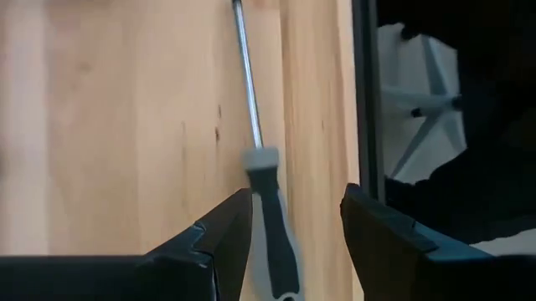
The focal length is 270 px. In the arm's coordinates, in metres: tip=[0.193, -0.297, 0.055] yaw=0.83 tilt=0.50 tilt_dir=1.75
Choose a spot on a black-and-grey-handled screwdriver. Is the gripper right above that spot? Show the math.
Black-and-grey-handled screwdriver: pixel (267, 192)
Where the gripper would land: (258, 188)
Gap right in the picture ~ 0.006 m
Gap up in the picture ~ -0.003 m
Picture right, in the arm's axes = (cos(yaw), sin(yaw)) = (cos(0.83), sin(0.83)) = (0.675, 0.738)
Picture up, in the arm's axes = (-sin(yaw), cos(yaw)) = (-0.738, 0.675)
Move = gap right * picture right + gap up * picture up = 0.006 * (0.675, 0.738) + (-0.003) * (-0.738, 0.675) = (0.006, 0.002) m
New position = tip + move = (0.193, -0.297) + (0.006, 0.002) = (0.199, -0.295) m
Distance to move = sqrt(0.006**2 + 0.002**2) = 0.006 m
Lined up (within 0.02 m)? 0.006 < 0.02, so yes
